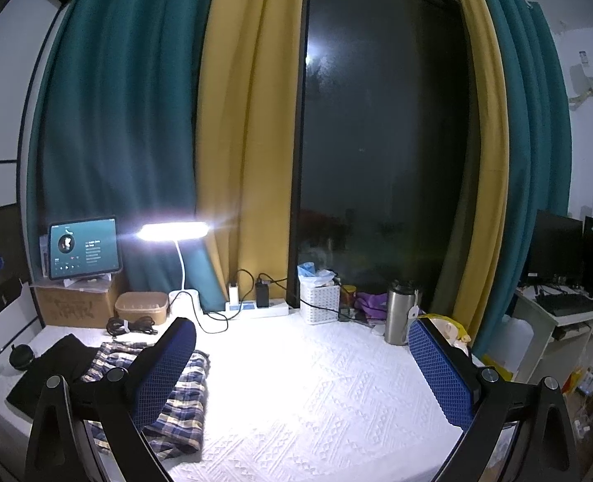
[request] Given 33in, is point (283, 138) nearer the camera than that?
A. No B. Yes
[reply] B. Yes
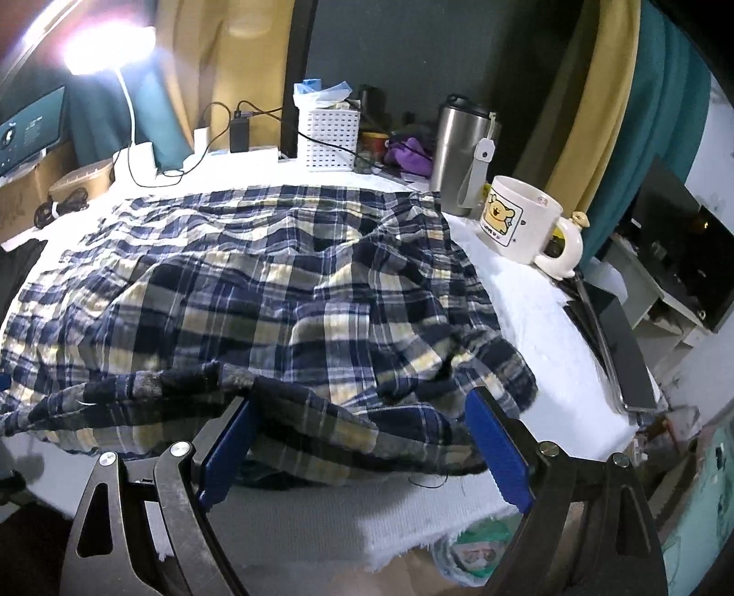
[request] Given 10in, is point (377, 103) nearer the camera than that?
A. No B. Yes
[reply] A. No
